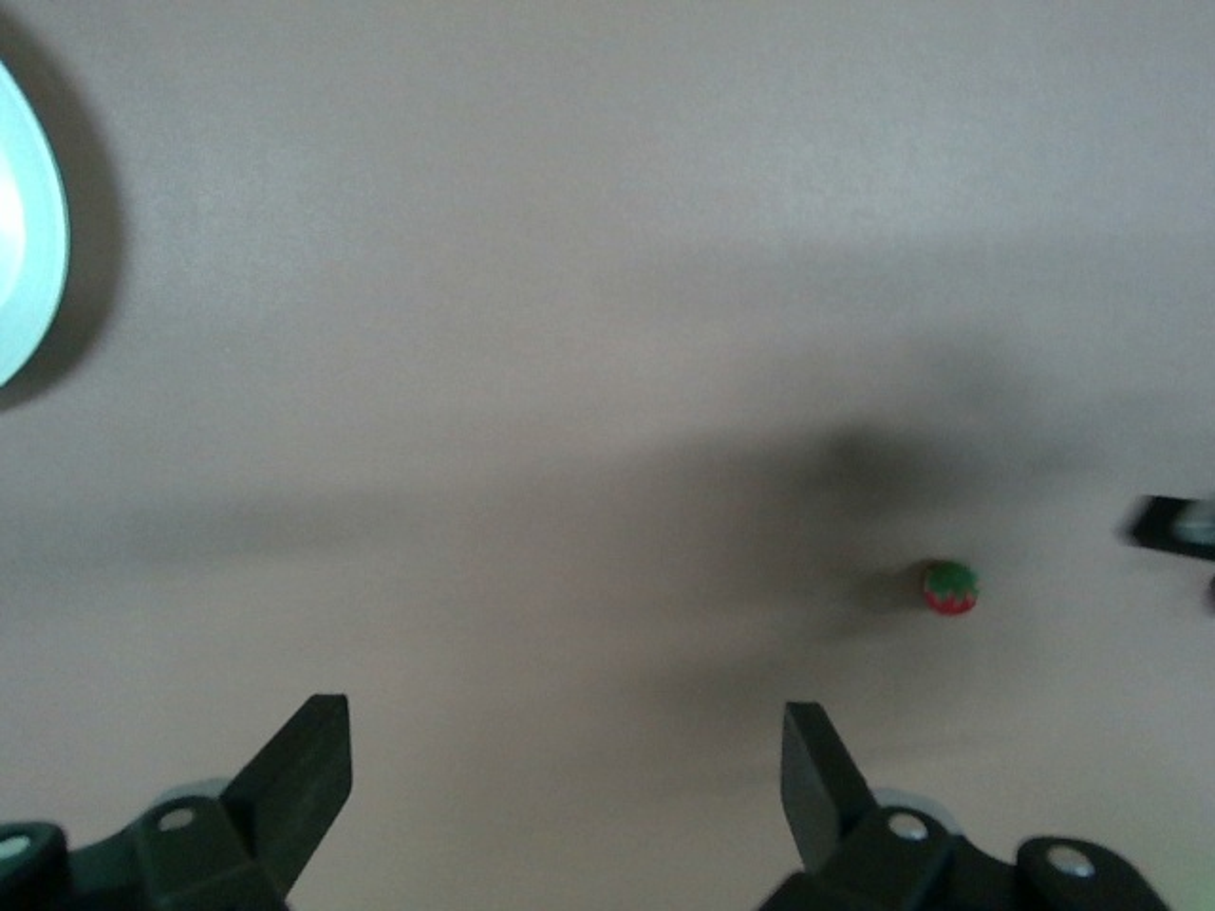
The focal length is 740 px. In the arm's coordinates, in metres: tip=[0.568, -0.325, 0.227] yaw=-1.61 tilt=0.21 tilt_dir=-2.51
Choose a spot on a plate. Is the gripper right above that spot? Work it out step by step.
Plate: at (31, 188)
Where the gripper would land: (534, 472)
Gap right in the picture ≈ -0.207 m
Gap up in the picture ≈ 0.140 m
Picture right, in the arm's axes = (cos(yaw), sin(yaw)) = (cos(-1.61), sin(-1.61)) = (-0.039, -0.999)
Picture up, in the arm's axes = (-sin(yaw), cos(yaw)) = (0.999, -0.039)
Move = gap right · picture right + gap up · picture up = -0.207 · (-0.039, -0.999) + 0.140 · (0.999, -0.039) = (0.148, 0.201) m
Goal = tip + move = (0.568, -0.325) + (0.148, 0.201) = (0.716, -0.124) m
Distance to move = √(0.148² + 0.201²) = 0.250 m
Lined up (within 0.02 m)? 0.250 ≥ 0.02, so no
